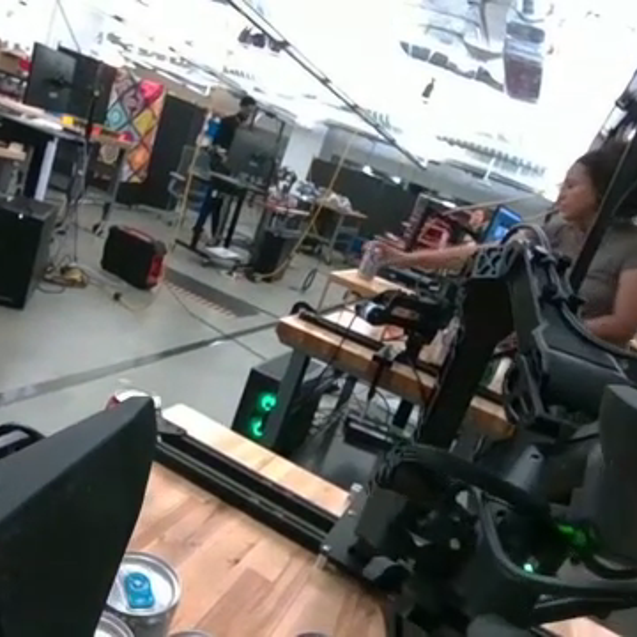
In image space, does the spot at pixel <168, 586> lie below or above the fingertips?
below
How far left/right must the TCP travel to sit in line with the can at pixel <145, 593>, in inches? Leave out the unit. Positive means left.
4.1
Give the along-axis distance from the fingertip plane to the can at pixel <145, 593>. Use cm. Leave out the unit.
16.2
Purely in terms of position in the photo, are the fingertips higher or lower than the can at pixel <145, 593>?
higher
